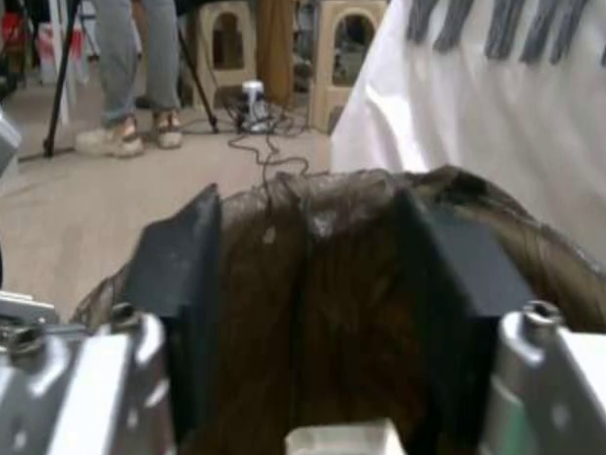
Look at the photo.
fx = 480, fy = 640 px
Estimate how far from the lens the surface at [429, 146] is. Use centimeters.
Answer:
approximately 53.7 cm
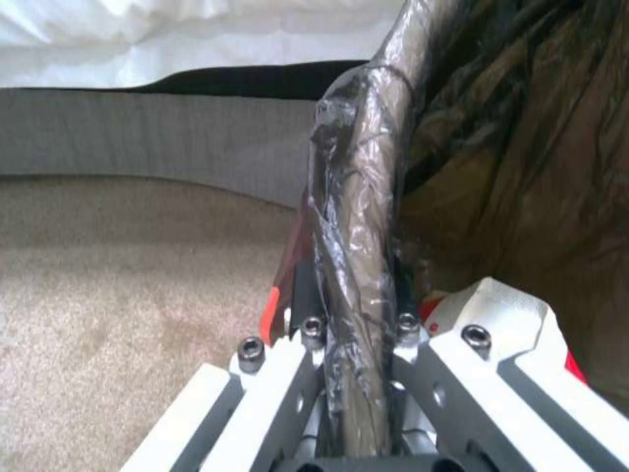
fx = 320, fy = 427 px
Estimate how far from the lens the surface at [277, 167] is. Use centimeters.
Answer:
approximately 53.5 cm
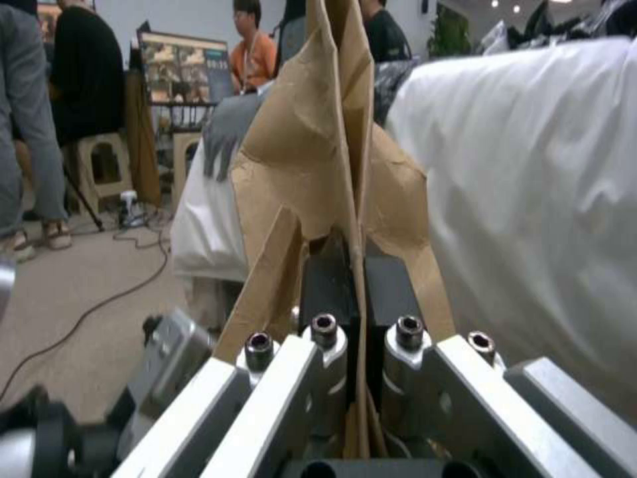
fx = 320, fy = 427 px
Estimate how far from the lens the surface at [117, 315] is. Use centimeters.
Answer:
approximately 121.3 cm
